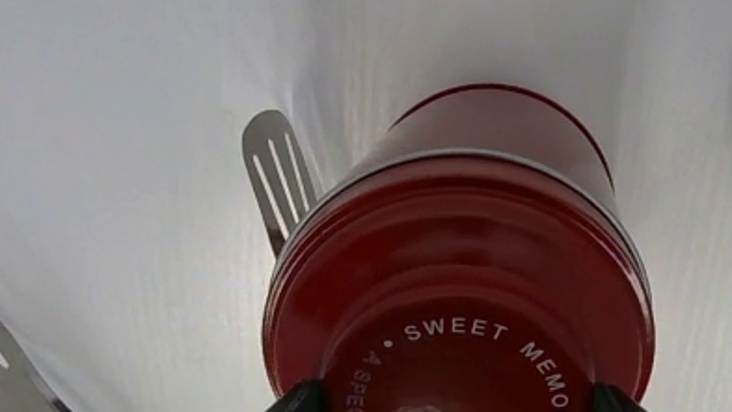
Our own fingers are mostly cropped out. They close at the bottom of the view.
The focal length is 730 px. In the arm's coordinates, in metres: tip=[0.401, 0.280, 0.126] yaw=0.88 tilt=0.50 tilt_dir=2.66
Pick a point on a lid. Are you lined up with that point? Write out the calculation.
Lid: pixel (457, 297)
Where the gripper would land: (458, 399)
Gap right in the image ~ 0.002 m
Gap up in the image ~ 0.026 m
Image right, in the arm's axes = (cos(yaw), sin(yaw)) = (cos(0.88), sin(0.88)) = (0.637, 0.771)
Image up, in the arm's axes = (-sin(yaw), cos(yaw)) = (-0.771, 0.637)
Move = gap right * image right + gap up * image up = 0.002 * (0.637, 0.771) + 0.026 * (-0.771, 0.637) = (-0.019, 0.018) m
New position = tip + move = (0.401, 0.280) + (-0.019, 0.018) = (0.382, 0.298) m
Distance to move = sqrt((-0.019)**2 + 0.018**2) = 0.026 m
Lined up (within 0.02 m)? 0.026 >= 0.02, so no
